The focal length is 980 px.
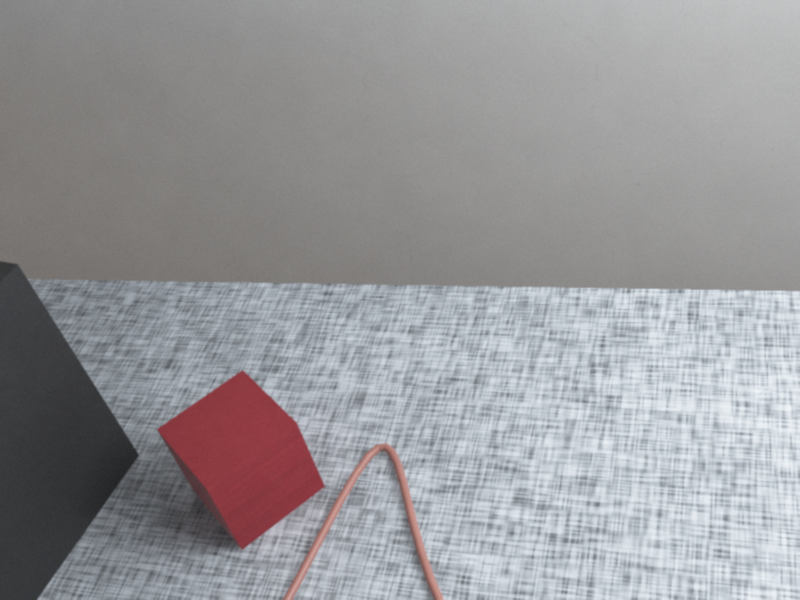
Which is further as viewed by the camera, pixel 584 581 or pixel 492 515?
pixel 492 515

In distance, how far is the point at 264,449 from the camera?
386 mm

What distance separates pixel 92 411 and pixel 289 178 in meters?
0.358

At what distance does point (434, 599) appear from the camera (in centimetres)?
36.7

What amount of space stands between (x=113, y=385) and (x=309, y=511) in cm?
14.2

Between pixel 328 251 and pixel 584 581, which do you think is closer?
pixel 584 581

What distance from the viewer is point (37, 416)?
395mm

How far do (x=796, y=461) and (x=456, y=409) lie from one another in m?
0.140

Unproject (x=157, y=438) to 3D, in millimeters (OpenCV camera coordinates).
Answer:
(-114, 65, 460)

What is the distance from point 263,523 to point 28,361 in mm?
114

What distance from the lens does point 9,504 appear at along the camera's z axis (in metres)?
0.387

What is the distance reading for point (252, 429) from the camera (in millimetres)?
393

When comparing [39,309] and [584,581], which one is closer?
[584,581]

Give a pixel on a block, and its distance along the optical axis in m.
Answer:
(243, 457), 0.383 m

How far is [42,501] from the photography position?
1.324ft

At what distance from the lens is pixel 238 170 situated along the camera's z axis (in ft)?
2.481

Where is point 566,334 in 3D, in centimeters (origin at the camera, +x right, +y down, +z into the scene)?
(7.7, 1.6, 45.3)

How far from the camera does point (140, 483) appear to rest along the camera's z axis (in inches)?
17.42
